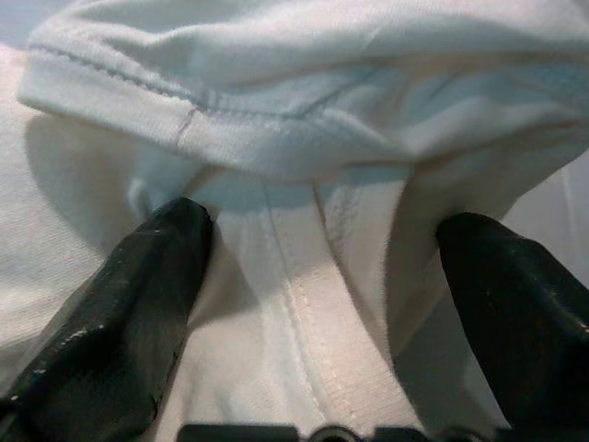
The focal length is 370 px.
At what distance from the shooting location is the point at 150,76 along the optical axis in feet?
0.251

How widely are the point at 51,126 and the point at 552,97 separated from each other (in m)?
0.111

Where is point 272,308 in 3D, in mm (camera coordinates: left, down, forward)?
(5, 21, 84)

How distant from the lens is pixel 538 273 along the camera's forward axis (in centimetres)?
6.6

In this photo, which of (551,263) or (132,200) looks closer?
(551,263)

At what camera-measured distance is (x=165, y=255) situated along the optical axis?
0.075 metres

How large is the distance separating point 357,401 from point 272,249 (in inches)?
1.43

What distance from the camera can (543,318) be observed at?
0.062 meters

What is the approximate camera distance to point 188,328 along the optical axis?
0.088 meters

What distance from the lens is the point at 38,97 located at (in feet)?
0.251

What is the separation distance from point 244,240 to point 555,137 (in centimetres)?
7.6

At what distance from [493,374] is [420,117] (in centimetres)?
5.5

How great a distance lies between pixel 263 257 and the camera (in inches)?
3.46

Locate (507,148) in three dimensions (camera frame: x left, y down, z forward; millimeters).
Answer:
(-51, -16, 89)

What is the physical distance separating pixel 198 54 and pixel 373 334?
0.068 m

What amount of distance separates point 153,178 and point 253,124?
3.3 cm

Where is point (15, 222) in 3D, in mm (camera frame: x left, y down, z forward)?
(61, 1, 82)

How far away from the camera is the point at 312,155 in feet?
0.258

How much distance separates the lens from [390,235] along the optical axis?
89 mm
